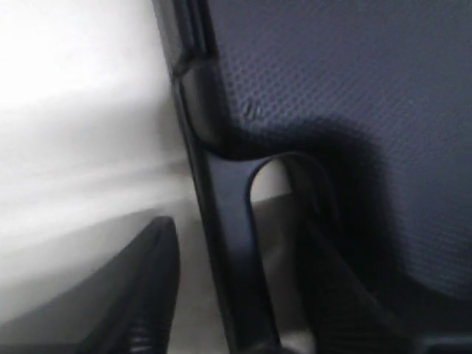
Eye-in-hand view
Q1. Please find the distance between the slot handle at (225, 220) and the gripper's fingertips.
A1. 21 mm.

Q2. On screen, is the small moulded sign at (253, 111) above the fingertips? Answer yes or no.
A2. Yes.

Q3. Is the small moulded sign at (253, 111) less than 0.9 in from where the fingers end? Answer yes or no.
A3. No.

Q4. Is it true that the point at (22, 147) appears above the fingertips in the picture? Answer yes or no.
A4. Yes.

